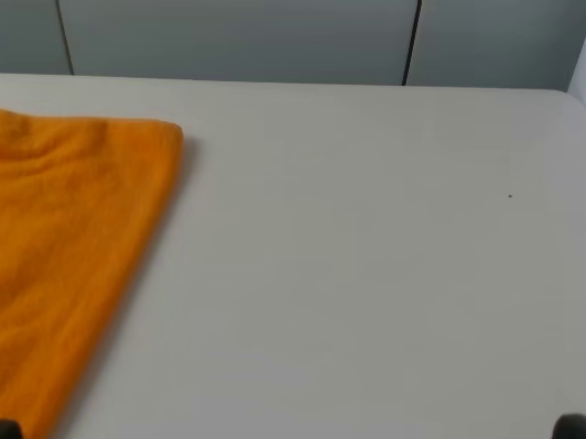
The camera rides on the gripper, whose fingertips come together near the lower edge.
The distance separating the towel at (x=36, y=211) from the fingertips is 18 inches.
